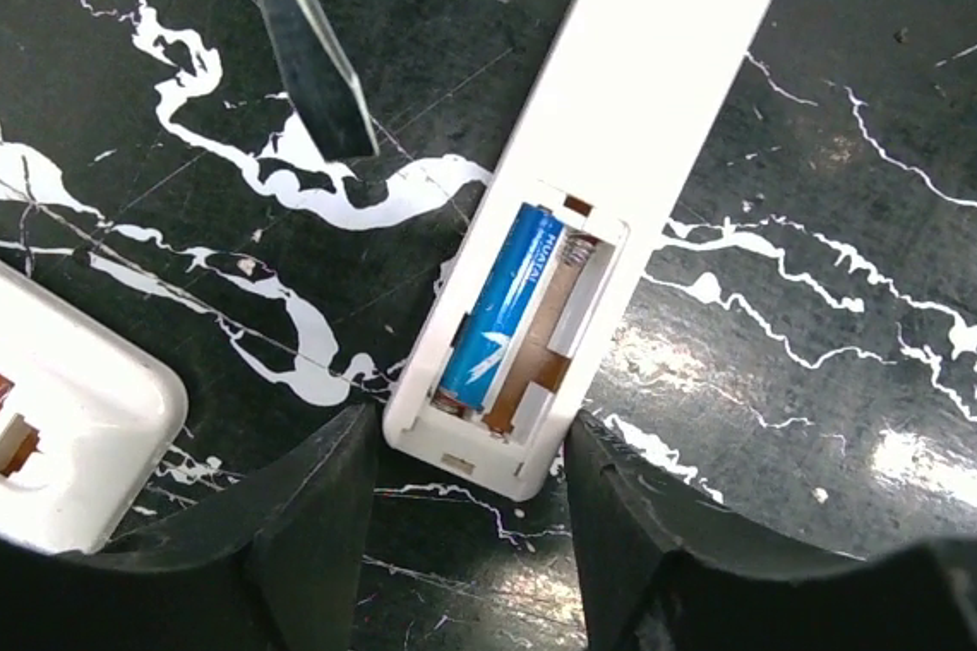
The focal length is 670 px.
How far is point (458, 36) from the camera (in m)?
0.149
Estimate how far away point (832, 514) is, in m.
0.166
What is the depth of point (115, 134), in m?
0.144
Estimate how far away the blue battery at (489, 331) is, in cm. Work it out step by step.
Real size ≈ 4.4 cm
Edges: (456, 402), (546, 211)
Apparent size = √((546 - 456)² + (402 - 211)²) = 211 px
Depth = focal length · real size / apparent size = 670 · 4.4 / 211 = 14.0 cm
